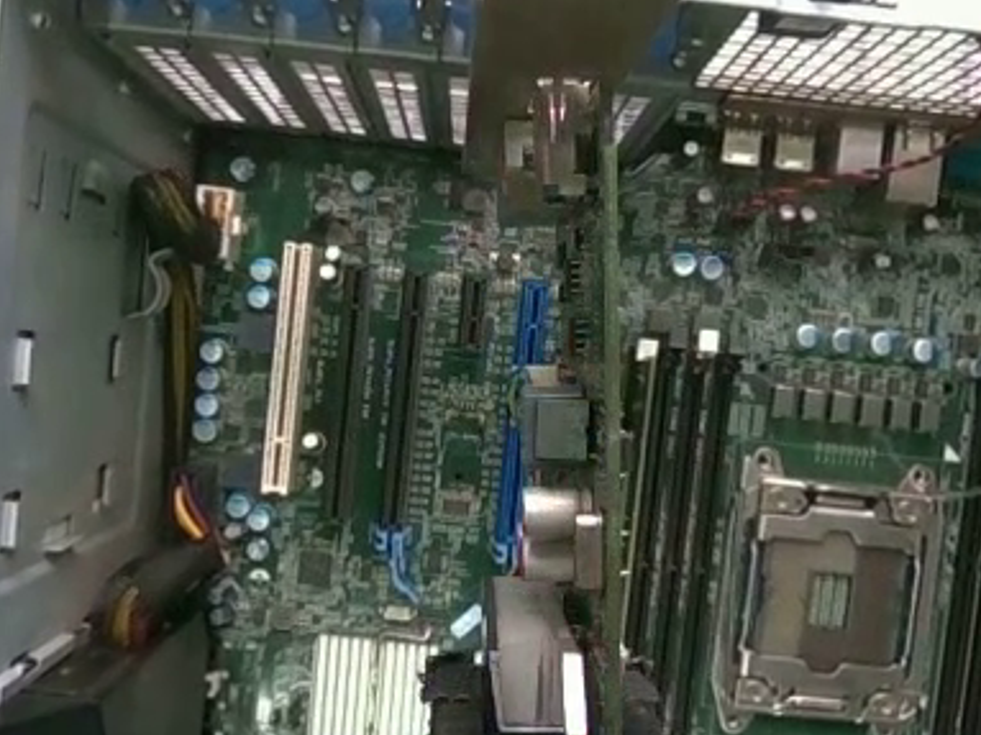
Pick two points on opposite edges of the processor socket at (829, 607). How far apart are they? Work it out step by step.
True span ≈ 8.3 cm
Endpoints: (818, 719), (841, 487)
Span in the image = √((841 − 818)² + (719 − 487)²) = 233 px
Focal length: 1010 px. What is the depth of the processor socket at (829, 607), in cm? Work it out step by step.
Depth = focal length × true span / span in the image = 1010 × 8.3 / 233 = 36.0 cm
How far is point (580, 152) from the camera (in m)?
0.124
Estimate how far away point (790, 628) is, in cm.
35.6
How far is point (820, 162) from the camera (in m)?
0.338
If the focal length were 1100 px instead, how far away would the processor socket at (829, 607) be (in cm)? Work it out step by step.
Depth = focal length × true span / span in the image = 1100 × 8.3 / 233 = 39.2 cm
